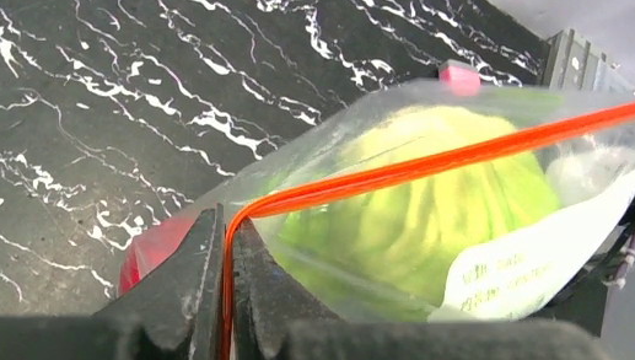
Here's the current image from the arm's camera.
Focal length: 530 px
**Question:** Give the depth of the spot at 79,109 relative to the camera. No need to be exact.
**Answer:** 16 inches.

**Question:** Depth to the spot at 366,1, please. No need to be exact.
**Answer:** 24 inches.

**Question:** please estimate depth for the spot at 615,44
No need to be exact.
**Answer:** 31 inches.

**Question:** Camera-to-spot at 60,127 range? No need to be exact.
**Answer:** 16 inches.

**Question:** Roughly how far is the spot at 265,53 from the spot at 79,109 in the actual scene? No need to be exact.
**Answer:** 8 inches.

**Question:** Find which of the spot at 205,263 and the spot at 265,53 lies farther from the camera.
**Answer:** The spot at 265,53.

